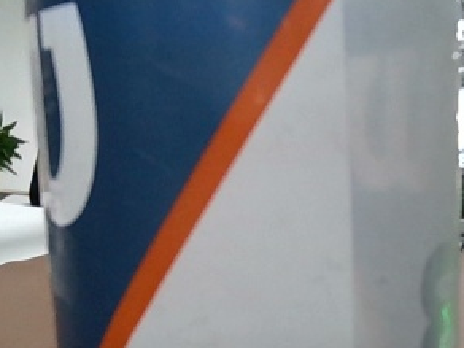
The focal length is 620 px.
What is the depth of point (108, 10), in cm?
7.9
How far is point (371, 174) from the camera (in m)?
0.082
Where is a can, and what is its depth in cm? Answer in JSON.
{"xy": [243, 26], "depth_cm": 7.7}
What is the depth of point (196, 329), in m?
0.083
